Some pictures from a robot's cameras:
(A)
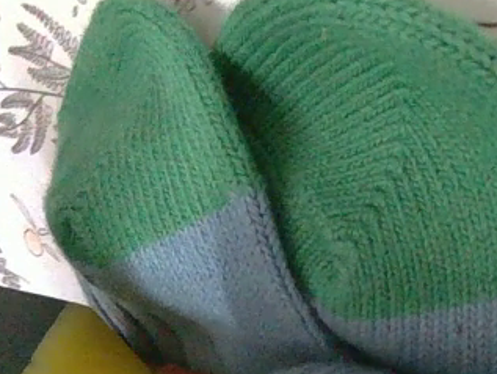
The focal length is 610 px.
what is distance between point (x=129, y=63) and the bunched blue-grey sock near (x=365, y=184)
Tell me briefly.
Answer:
About 0.045 metres, straight-line.
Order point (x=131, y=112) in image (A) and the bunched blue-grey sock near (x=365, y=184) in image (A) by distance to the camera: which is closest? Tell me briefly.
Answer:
Looks like the bunched blue-grey sock near (x=365, y=184) in image (A).
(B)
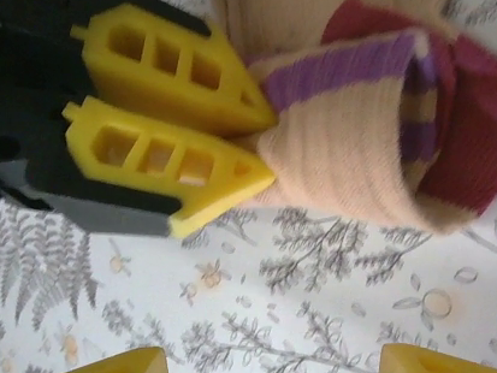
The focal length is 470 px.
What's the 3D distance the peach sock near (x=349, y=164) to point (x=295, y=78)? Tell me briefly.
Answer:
Roughly 0.032 metres.
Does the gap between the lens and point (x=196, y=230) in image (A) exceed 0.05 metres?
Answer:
yes
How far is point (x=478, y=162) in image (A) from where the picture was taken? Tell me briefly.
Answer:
Looks like 0.071 metres.
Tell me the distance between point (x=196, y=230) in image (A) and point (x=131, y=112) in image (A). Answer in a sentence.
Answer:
They're about 0.022 metres apart.
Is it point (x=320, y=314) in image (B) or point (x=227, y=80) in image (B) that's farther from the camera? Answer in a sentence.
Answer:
Point (x=320, y=314) in image (B) is further.
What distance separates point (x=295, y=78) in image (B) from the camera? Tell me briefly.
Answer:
0.137 metres, roughly.
